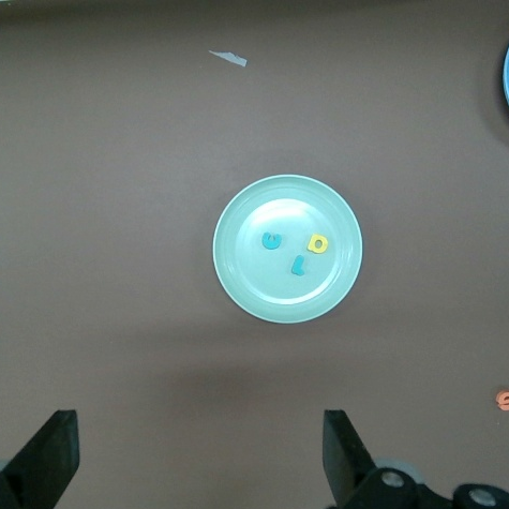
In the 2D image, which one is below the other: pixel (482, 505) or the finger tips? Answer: pixel (482, 505)
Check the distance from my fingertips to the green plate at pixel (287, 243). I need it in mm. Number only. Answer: 425
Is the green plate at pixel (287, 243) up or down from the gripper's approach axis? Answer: up
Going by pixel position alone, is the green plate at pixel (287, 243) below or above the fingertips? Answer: above
